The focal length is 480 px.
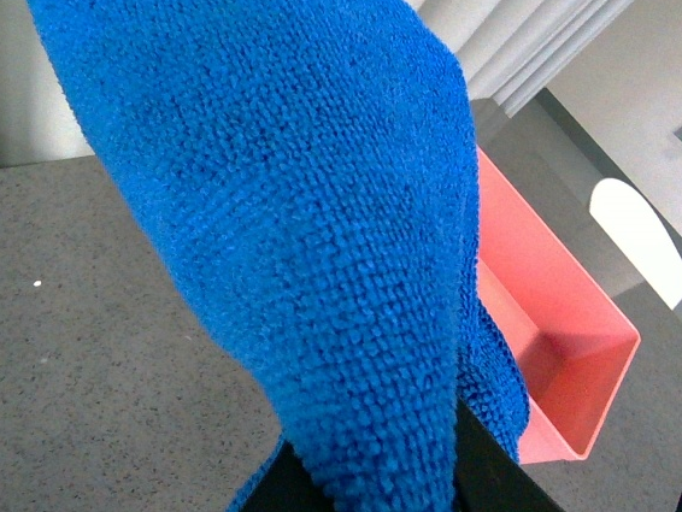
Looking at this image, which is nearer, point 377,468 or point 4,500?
point 377,468

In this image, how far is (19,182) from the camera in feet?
1.39

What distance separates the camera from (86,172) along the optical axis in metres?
0.46

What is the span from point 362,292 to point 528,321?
0.65m

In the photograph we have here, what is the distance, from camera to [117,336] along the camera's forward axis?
390 millimetres

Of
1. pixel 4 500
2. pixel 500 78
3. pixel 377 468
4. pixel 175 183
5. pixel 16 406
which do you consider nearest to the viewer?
pixel 377 468

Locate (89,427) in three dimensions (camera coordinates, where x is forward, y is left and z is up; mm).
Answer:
(343, 183, -125)

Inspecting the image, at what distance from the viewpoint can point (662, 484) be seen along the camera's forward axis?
0.64m

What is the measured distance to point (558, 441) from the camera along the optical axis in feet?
1.41

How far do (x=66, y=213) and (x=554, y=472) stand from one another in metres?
0.59

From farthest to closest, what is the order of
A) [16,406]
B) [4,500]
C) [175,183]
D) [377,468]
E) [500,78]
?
[500,78], [16,406], [4,500], [175,183], [377,468]

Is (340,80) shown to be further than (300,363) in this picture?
Yes

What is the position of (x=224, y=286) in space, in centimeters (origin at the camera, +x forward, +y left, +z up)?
(7.6, 1.8, -0.5)

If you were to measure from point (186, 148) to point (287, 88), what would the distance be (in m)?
0.02

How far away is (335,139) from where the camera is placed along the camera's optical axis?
0.08m

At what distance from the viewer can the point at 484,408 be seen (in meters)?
0.10

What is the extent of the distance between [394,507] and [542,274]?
629mm

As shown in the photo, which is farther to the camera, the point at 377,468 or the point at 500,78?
the point at 500,78

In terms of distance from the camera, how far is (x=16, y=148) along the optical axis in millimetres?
437

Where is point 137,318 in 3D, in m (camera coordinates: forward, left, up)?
(0.407, 0.175, -0.054)

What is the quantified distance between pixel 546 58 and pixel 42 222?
106.9 cm

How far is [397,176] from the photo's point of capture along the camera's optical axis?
0.281ft

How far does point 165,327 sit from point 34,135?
0.21 m
